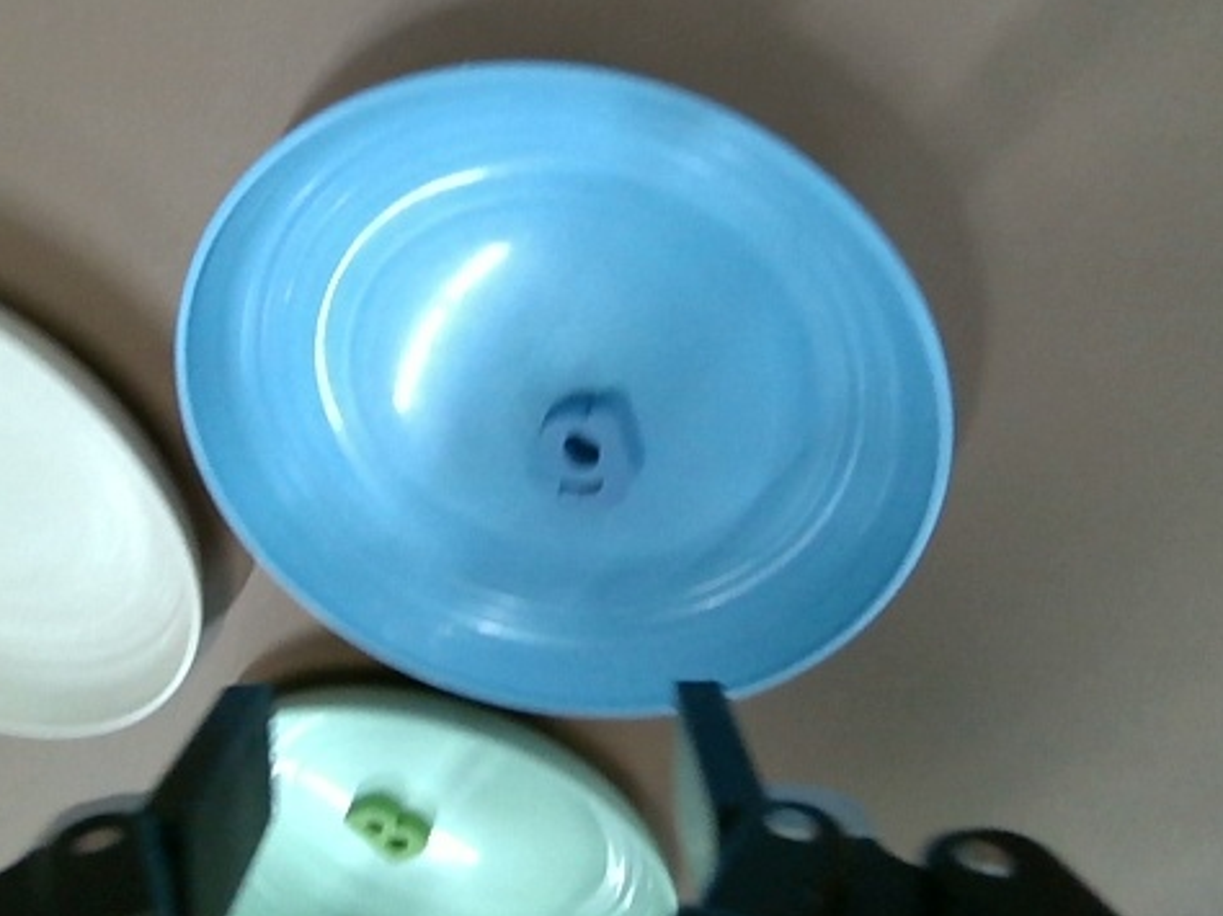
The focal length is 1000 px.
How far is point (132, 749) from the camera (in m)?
0.419
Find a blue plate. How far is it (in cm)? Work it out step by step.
Position in the image: (566, 390)
Edges: (181, 388), (948, 388)
Size in the image = 948 - 181 = 767 px
Actual size ~ 19.3 cm
Distance from the camera = focal length * actual size / size in the image = 1000 * 19.3 / 767 = 25.2 cm
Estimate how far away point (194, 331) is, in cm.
25.9
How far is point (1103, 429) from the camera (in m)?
0.257
